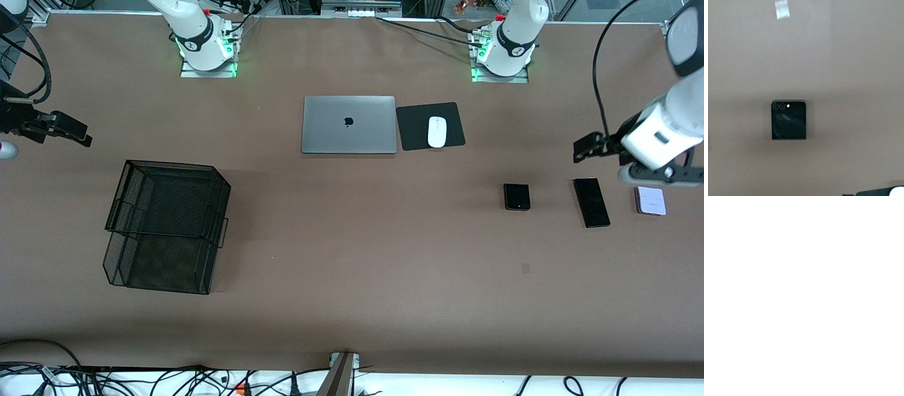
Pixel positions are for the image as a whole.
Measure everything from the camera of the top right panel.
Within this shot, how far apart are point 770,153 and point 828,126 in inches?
5.40

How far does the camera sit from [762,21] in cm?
46.8

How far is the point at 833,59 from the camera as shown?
0.49m

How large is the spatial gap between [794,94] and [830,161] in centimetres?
16.6

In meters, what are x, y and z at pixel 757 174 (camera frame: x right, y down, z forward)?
(-0.108, 0.168, 0.527)

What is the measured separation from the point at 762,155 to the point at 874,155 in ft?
0.79

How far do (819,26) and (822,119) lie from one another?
18.5cm

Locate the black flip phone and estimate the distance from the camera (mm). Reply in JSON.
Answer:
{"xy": [788, 120], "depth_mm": 501}

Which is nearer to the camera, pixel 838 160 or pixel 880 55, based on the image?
pixel 880 55

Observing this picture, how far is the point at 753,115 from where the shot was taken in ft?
1.65

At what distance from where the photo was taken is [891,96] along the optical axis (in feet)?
1.68

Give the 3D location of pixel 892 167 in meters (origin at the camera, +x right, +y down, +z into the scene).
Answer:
(0.187, 0.151, 0.543)

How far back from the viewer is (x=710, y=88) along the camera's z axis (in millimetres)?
486

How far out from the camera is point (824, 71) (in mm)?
494

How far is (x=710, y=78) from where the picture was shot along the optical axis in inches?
18.98

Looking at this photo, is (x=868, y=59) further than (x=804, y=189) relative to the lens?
No

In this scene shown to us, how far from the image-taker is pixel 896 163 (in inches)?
21.35

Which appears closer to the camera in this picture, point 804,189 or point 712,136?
point 712,136
